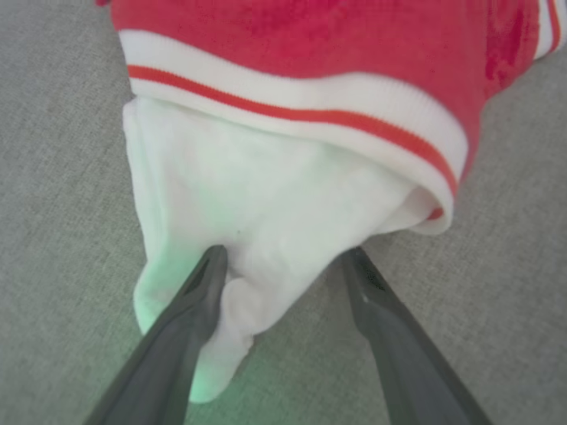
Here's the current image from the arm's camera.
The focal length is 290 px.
From the viewpoint of this shot, is pixel (x=462, y=275) under 7 cm away? (Y/N)
N
What's nearer the camera in this picture, the sleeve at pixel (x=266, y=195) or pixel (x=40, y=319)?
the sleeve at pixel (x=266, y=195)
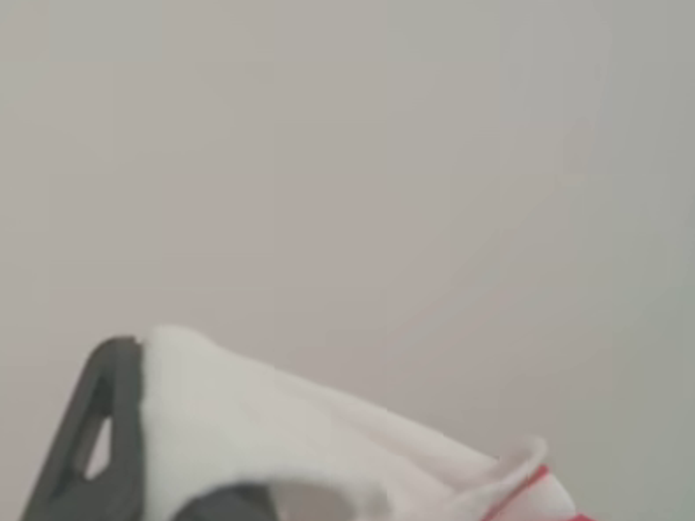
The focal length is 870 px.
From the viewpoint of this shot, is pixel (x=410, y=382) under 17 cm away? (Y/N)
N
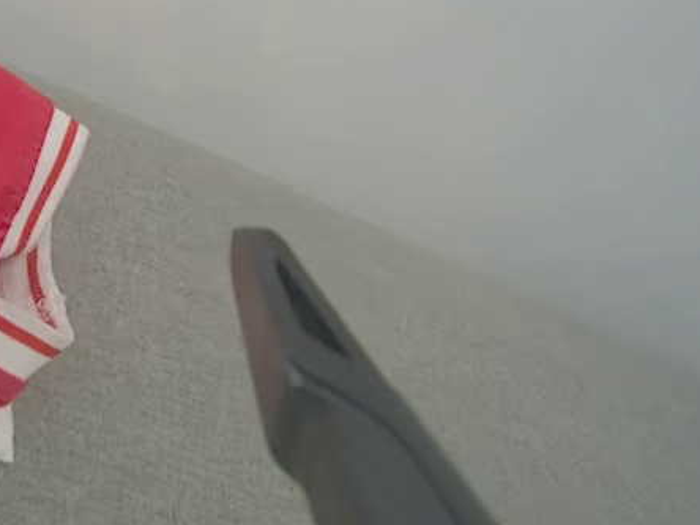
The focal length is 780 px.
From the viewpoint of this shot, is pixel (x=147, y=62) under 85 cm away? (Y/N)
Y
